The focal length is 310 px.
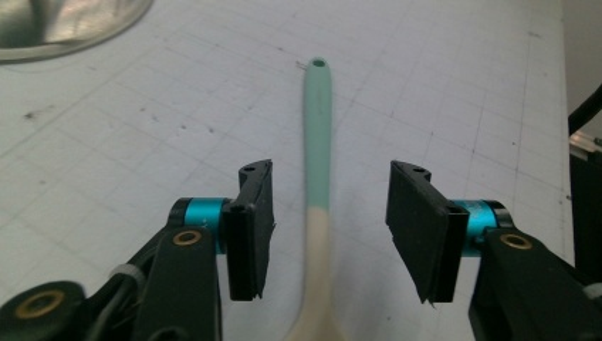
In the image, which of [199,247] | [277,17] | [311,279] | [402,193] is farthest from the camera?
[277,17]

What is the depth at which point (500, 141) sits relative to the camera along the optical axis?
6.86 inches

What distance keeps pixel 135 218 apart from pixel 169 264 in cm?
8.5

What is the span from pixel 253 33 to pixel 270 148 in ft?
0.328

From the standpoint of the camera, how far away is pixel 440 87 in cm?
19.6

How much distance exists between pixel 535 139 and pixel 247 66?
0.579 ft

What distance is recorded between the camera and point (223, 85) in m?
0.179

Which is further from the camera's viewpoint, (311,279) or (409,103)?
(409,103)

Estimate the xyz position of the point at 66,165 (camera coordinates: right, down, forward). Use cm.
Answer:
(-10.8, -0.2, 14.0)

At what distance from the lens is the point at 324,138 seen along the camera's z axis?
0.160 m

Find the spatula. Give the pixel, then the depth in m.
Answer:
[317,162], 0.151 m

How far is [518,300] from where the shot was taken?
0.168 feet

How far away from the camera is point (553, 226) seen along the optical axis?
0.146 meters

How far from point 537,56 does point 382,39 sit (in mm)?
119

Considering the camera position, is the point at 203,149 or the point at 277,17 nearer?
the point at 203,149

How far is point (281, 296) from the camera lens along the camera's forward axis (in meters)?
0.117

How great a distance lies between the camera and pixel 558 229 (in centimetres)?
14.5

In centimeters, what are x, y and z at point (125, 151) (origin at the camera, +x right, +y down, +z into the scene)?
(-8.4, -0.9, 14.7)
